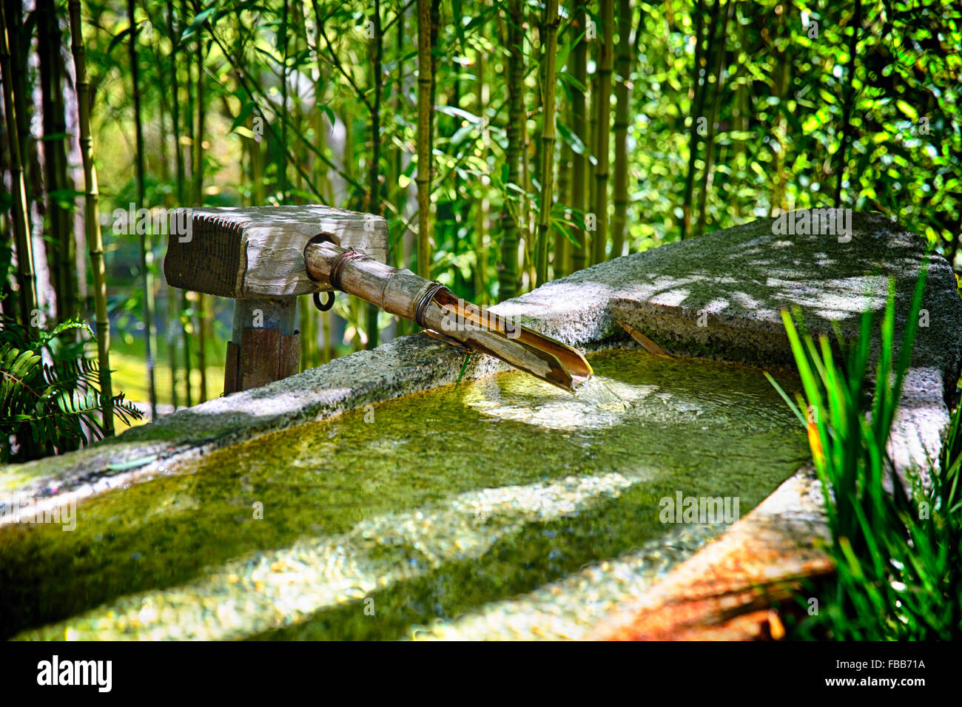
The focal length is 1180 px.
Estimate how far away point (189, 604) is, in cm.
99.0
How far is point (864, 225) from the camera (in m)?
1.78
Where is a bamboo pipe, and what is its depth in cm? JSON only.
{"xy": [445, 314], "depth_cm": 135.5}
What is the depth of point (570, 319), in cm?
152.6
